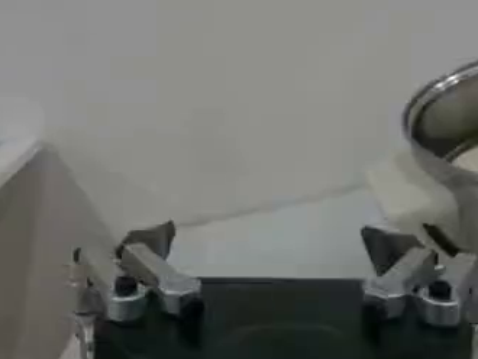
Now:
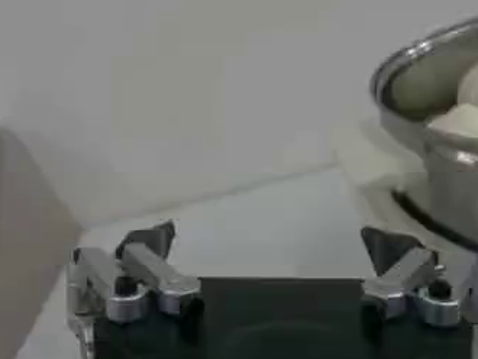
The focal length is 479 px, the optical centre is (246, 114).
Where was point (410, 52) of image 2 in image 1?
[438, 86]
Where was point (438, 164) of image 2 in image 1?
[467, 199]
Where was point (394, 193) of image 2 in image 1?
[426, 225]
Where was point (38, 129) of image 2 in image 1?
[78, 147]
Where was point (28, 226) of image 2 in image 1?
[66, 239]
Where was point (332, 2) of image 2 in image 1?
[362, 29]
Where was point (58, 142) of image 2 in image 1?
[97, 159]
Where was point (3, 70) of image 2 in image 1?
[48, 90]
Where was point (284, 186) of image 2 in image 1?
[313, 206]
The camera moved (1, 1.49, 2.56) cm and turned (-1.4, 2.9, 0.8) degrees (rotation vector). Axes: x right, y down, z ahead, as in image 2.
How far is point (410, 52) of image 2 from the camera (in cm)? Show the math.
In image 1: (438, 86)
Lens distortion: small
Corrected for the turn = (438, 86) rotated by (1.4, -2.9, -0.8) degrees = (410, 72)
Disparity in y = 72 − 52 = 20 px
Pixels from centre = 72 − 114 = -42 px
Depth = (focal length × move down − pixels from centre × move ahead) ÷ disparity = (479 × 1.49 − (-42) × 2.56) ÷ 20 = (713.71 − (-107.52)) ÷ 20 = 821.23 ÷ 20 = 41.1 cm
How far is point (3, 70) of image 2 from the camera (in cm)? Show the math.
In image 1: (48, 90)
Lens distortion: small
Corrected for the turn = (48, 90) rotated by (1.4, -2.9, -0.8) degrees = (18, 81)
Disparity in x = 18 − 3 = 15 px
Pixels from centre = 18 − 246 = -228 px
Depth = (focal length × move right − pixels from centre × move ahead) ÷ disparity = (479 × 1 − (-228) × 2.56) ÷ 15 = (479 − (-583.68)) ÷ 15 = 1062.68 ÷ 15 = 70.8 cm
